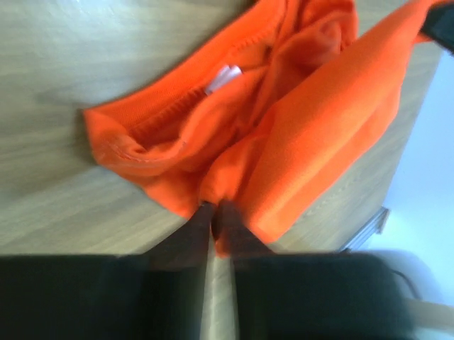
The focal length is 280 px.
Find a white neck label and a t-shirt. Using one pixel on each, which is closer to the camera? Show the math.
White neck label: at (223, 76), depth: about 18.3 cm
T-shirt: at (284, 127), depth: about 15.7 cm
Depths: 15.7 < 18.3
Closer: t-shirt
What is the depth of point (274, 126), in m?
0.163
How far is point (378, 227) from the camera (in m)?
0.797
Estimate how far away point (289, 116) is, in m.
0.159
